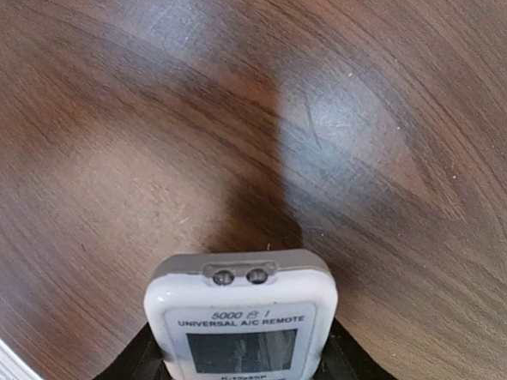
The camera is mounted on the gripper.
Am I, at my fingertips, closer than 64 mm to the remote at pixel (x=241, y=319)?
A) Yes
B) No
=> A
